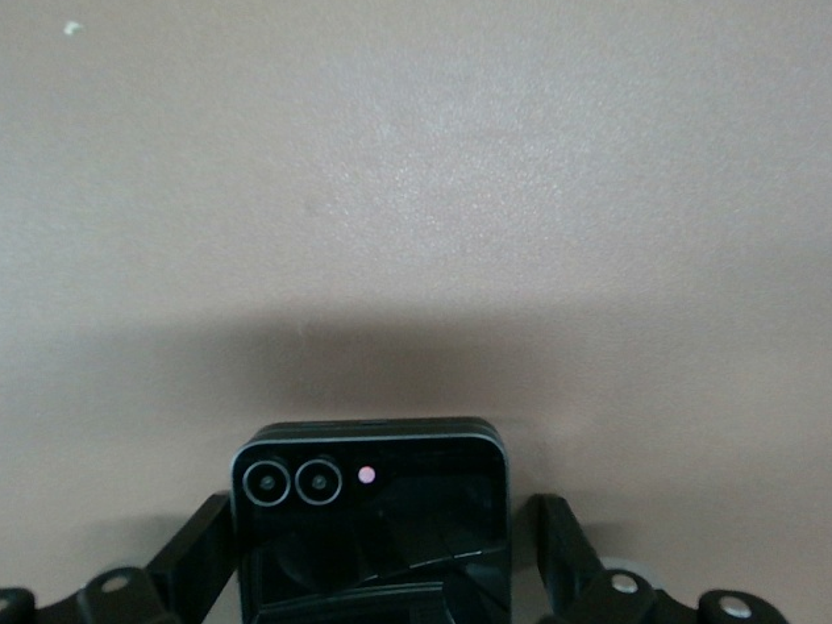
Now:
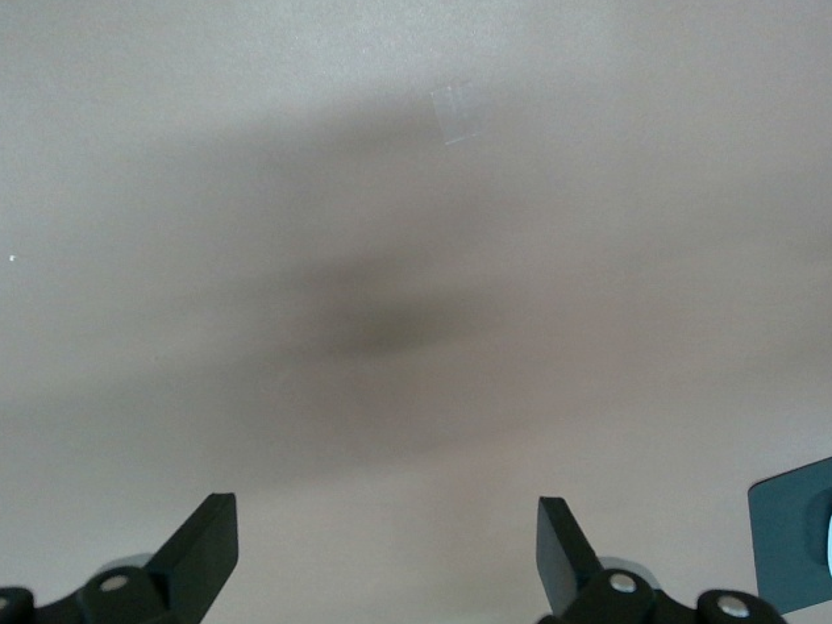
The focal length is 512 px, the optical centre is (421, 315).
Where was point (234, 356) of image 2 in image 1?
[497, 340]
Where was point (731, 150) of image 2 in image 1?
out of view
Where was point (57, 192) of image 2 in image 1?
out of view
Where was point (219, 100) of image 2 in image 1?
out of view
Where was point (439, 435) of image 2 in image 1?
out of view
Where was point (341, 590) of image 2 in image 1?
out of view
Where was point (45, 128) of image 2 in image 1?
out of view
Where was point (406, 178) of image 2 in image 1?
out of view
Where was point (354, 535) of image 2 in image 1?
out of view
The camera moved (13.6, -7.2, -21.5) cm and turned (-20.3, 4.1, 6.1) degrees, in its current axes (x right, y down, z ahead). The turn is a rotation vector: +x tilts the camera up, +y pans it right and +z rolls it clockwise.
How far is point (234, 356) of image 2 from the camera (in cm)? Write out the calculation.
Match in image 1: (497, 340)
Lens distortion: small
With the camera's turn undone = (497, 340) rotated by (20.3, -4.1, -6.1) degrees = (455, 148)
Disparity in x = 455 - 234 = 221 px
Pixels from centre = 455 - 421 = 34 px
Depth = (focal length × move right - pixels from centre × move ahead) / disparity = (512 × 13.6 - 34 × (-21.5)) / 221 = (6963.2 - (-731)) / 221 = 7694.2 / 221 = 34.8 cm
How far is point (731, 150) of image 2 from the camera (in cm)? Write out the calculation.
Match in image 1: out of view, so can't triangulate
Estimated depth ≈ 32.0 cm
